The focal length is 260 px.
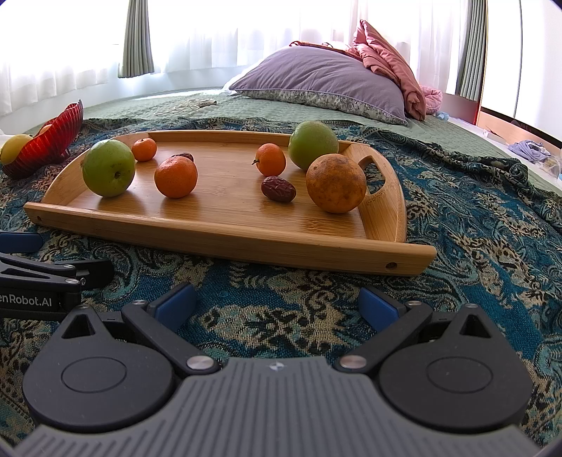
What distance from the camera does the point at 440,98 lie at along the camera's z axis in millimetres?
1054

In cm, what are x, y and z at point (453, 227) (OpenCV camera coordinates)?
(17.0, 0.3, 21.3)

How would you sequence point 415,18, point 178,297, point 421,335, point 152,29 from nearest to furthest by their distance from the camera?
point 421,335
point 178,297
point 415,18
point 152,29

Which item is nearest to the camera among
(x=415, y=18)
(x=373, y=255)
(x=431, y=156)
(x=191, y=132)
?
(x=373, y=255)

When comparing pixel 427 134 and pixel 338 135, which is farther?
pixel 427 134

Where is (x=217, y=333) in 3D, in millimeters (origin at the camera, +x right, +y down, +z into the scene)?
(-32, 57, 126)

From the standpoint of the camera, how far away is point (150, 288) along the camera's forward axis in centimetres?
14.8

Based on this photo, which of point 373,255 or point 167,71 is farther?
point 167,71

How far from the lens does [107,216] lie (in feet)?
0.543

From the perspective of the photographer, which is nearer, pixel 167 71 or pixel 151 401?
pixel 151 401

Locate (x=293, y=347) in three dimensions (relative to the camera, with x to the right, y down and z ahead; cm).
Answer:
(0.7, 6.1, 12.2)

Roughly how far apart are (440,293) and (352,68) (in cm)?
89.6

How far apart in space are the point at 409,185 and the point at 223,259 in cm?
22.9

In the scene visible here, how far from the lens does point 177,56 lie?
1.379 m

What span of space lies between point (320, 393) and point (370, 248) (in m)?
0.118

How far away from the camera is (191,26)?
1.256m

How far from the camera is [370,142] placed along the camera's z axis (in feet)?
1.456

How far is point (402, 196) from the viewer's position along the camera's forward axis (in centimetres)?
19.4

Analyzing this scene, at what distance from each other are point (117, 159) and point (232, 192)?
11.8 centimetres

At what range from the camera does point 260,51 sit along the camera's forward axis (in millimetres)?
1346

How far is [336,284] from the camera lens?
16.2 cm

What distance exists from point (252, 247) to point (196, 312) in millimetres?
53

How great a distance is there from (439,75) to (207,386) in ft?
6.037
